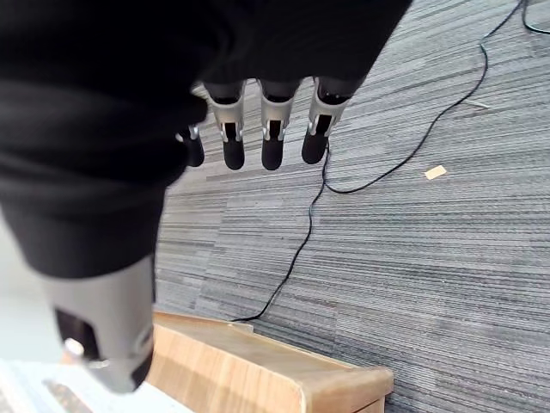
Relative to the camera, pixel (x=538, y=21) sits at a depth of 60.0 cm.
The camera sees pixel (x=403, y=290) at a depth of 55.9 cm.
In terms of distance to the camera, between pixel (x=432, y=79) and pixel (x=368, y=17) the larger belongs to pixel (x=432, y=79).
Weighing pixel (x=531, y=177) against pixel (x=396, y=141) for camera distance, the nearer is pixel (x=531, y=177).
From where the picture was taken, pixel (x=422, y=144) is about 65.1 cm away.
